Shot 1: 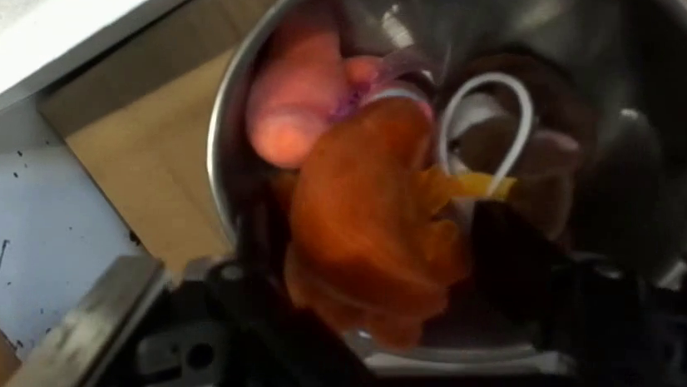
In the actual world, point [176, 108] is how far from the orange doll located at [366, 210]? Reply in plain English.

Point [176, 108] and the orange doll located at [366, 210] sit about 10.0 centimetres from each other.

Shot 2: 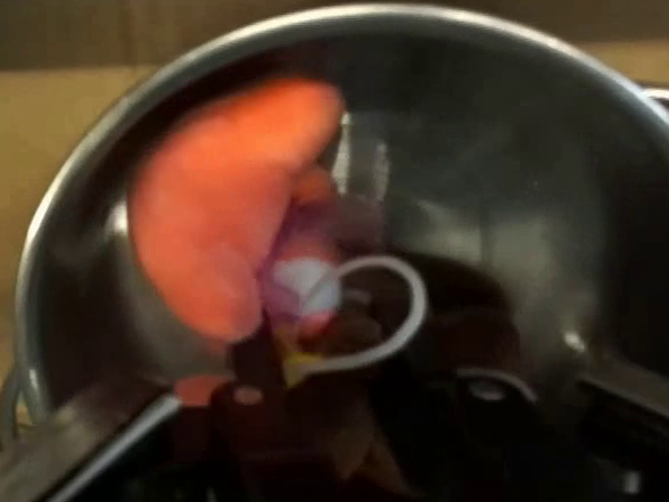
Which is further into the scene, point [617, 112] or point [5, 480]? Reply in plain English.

Depth comparison of point [617, 112] and point [5, 480]: the farther is point [617, 112].

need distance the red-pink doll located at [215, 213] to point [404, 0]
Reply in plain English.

The distance of the red-pink doll located at [215, 213] from point [404, 0] is about 6.4 centimetres.

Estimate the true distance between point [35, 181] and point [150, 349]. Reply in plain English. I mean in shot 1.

The direct distance between point [35, 181] and point [150, 349] works out to 13.1 centimetres.

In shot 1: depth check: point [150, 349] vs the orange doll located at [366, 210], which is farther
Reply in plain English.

In terms of distance to the camera, between point [150, 349] and the orange doll located at [366, 210] the larger belongs to the orange doll located at [366, 210].

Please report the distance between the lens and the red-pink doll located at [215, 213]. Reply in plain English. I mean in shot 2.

Measured from the camera, the red-pink doll located at [215, 213] is 15.5 centimetres away.

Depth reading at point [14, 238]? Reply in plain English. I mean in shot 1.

Point [14, 238] has a depth from the camera of 18.9 centimetres.

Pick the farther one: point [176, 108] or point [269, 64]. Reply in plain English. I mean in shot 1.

Comparing how far point [176, 108] and point [269, 64] are from the camera, the farther is point [176, 108].

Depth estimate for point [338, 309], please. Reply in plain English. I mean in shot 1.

By my estimate, point [338, 309] is 14.9 centimetres from the camera.

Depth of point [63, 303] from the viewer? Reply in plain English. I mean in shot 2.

The camera sees point [63, 303] at a depth of 15.3 centimetres.

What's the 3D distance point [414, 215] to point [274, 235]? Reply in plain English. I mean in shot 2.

In the real scene, point [414, 215] and point [274, 235] are separated by 3.9 centimetres, point to point.

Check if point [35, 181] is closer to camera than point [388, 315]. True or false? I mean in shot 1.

False.

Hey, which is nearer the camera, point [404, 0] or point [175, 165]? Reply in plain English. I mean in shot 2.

Between point [404, 0] and point [175, 165], the one closer to the camera is point [175, 165].

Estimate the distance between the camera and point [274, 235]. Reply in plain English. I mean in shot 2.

The camera is separated from point [274, 235] by 16.0 centimetres.

